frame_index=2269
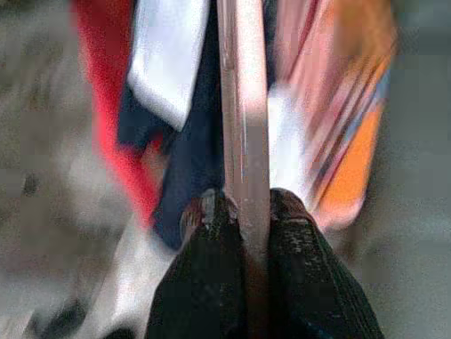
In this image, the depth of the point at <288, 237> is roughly 7.0cm.
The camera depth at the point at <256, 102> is 7.5cm.
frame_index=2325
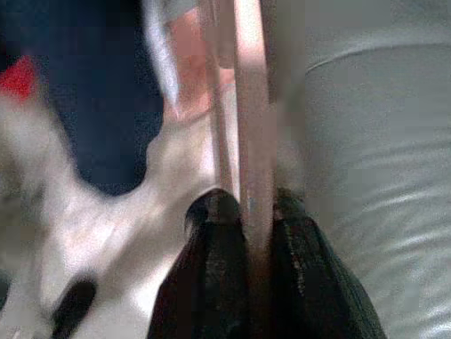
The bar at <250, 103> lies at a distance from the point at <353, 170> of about 36.8cm.
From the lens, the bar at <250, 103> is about 7.7cm away.
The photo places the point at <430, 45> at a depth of 49.8cm.
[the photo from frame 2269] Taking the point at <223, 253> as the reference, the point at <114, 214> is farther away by 96.5cm.
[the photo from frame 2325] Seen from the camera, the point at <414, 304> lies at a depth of 34.1cm.
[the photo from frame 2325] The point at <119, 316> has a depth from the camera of 71.2cm.
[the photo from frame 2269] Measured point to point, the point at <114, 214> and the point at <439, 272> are 82.0cm apart.
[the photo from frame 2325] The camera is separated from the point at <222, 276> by 6.1cm.
